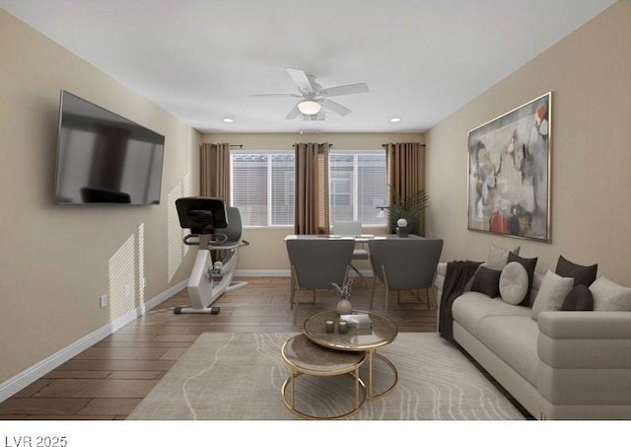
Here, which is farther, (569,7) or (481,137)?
(481,137)

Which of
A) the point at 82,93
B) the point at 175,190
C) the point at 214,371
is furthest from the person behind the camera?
the point at 175,190

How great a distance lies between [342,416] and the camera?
6.03 ft

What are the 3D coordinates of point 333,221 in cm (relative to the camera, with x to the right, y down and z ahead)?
(34, -4, 585)

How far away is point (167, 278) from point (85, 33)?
3065 mm

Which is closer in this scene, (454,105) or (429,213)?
(454,105)

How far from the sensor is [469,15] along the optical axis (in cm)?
224

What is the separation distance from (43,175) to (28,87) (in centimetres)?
63

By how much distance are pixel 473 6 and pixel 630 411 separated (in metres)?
2.55

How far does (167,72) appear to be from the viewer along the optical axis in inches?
125

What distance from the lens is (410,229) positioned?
18.0 ft

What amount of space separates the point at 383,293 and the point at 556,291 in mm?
2762

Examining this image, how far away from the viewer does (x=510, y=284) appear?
262 cm

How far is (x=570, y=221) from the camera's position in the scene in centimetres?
251

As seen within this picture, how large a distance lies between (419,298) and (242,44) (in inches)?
146

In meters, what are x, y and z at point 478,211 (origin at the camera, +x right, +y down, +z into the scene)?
(1.98, -0.14, 3.83)

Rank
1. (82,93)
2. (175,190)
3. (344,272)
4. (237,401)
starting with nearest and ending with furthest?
(237,401), (82,93), (344,272), (175,190)

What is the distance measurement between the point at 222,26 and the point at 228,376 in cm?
262

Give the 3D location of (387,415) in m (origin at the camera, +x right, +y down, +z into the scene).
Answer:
(0.43, 1.15, 1.89)

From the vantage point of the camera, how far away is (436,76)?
3318mm

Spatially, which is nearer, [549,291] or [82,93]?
[549,291]

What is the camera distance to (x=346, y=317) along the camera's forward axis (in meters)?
2.34

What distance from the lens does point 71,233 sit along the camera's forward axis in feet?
8.84
